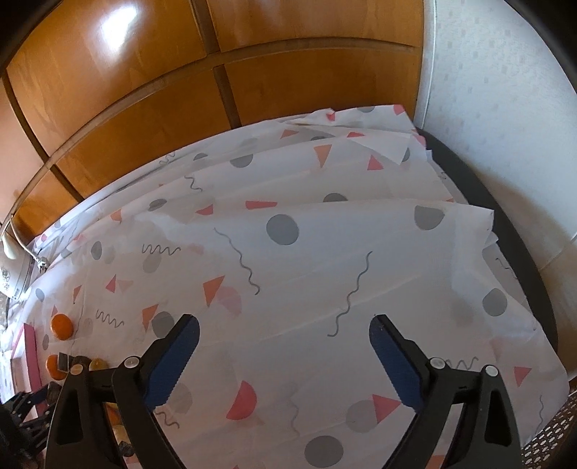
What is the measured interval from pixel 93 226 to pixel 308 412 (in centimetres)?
38.5

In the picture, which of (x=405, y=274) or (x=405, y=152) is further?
(x=405, y=152)

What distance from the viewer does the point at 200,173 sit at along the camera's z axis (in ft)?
0.856

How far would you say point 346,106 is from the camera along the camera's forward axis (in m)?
0.336

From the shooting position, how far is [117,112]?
9.18 inches

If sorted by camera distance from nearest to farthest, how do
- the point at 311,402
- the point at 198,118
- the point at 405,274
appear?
the point at 311,402 < the point at 405,274 < the point at 198,118

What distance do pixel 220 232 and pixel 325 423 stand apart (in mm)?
208

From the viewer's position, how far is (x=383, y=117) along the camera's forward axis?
25.3 cm

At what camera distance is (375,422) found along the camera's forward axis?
129mm

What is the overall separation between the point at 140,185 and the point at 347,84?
402 millimetres

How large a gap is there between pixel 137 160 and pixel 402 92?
53.5 centimetres

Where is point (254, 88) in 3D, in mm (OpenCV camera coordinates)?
(-48, -262, 283)

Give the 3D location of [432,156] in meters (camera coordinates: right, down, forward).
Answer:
(0.249, -0.159, 0.283)

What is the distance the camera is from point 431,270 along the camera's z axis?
17.9 cm

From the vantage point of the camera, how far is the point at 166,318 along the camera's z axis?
20.5 cm

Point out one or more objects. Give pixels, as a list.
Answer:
- oranges (61,326)

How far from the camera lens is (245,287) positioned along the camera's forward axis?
0.211m

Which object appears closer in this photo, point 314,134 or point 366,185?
point 366,185
